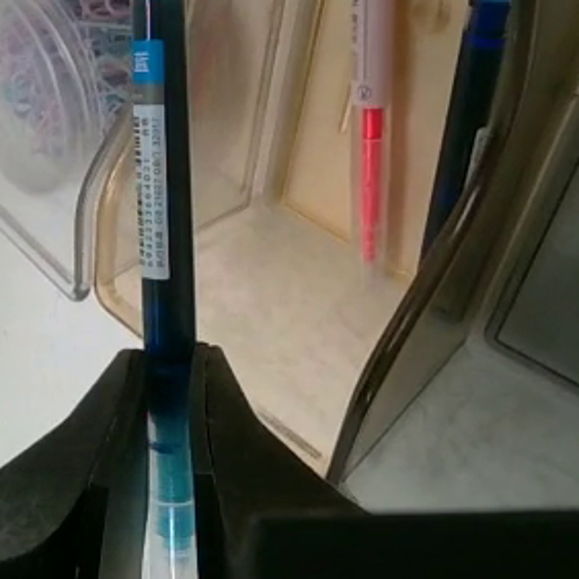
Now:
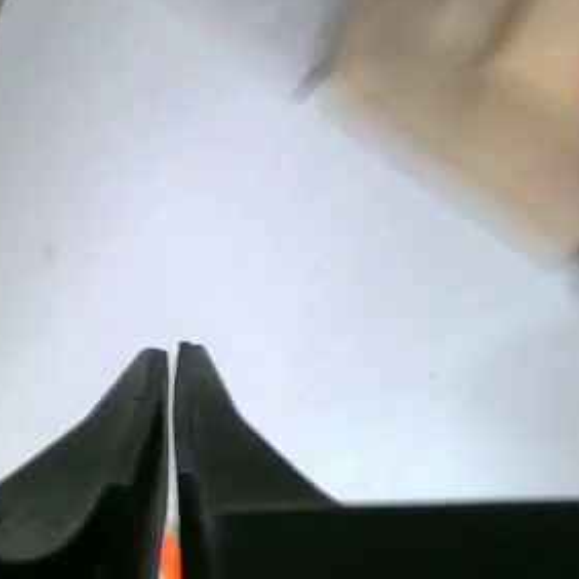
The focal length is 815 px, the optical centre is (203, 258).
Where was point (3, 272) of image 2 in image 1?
out of view
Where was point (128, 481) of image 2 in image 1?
on the gripper
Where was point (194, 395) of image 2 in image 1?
on the gripper
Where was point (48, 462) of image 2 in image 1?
on the gripper
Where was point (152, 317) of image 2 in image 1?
hidden
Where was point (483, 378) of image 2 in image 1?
hidden
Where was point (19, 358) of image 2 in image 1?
out of view
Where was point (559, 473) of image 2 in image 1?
hidden
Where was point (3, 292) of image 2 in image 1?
out of view
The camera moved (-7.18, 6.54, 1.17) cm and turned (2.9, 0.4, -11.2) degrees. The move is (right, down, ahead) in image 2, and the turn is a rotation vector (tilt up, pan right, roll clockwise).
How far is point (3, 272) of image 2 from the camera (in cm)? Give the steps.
In image 1: out of view, so can't triangulate
Depth by eye ~ 53.6 cm
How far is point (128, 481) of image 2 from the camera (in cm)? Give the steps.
In image 1: it moves with the camera, so can't triangulate
Depth by eye ~ 8.5 cm
